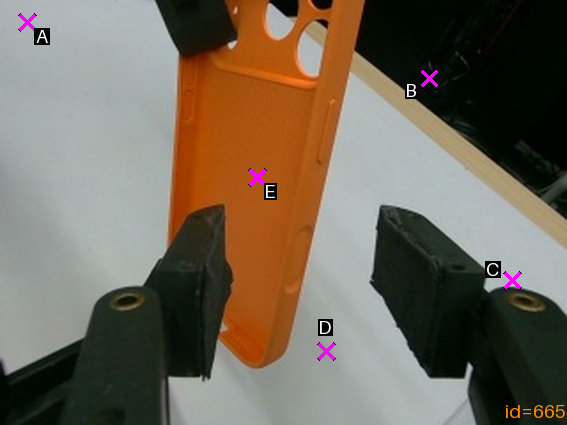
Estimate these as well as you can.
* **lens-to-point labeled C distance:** 0.329 metres
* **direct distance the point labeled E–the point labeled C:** 0.282 metres
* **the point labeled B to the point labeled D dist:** 1.798 metres
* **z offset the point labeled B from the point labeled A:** 1.381 metres
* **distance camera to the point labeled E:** 0.145 metres
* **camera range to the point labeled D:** 0.239 metres
